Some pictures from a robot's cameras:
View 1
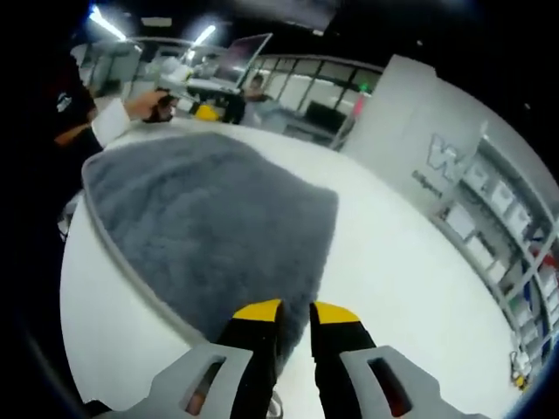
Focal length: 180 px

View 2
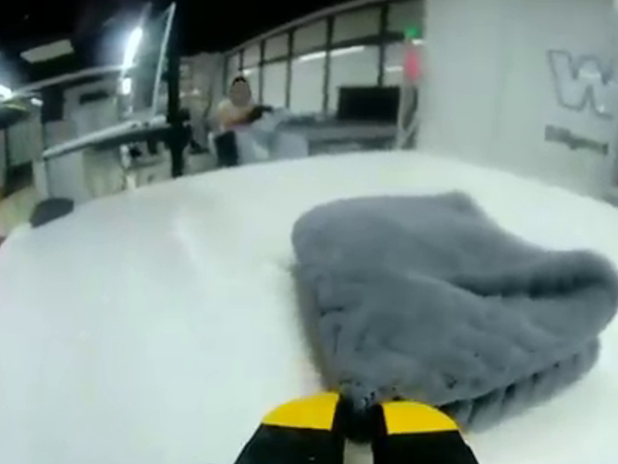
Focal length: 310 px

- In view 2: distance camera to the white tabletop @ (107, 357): 0.5 ft
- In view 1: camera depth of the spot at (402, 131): 6.8 ft
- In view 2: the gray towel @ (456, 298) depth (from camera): 0.5 ft
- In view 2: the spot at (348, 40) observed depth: 12.2 ft
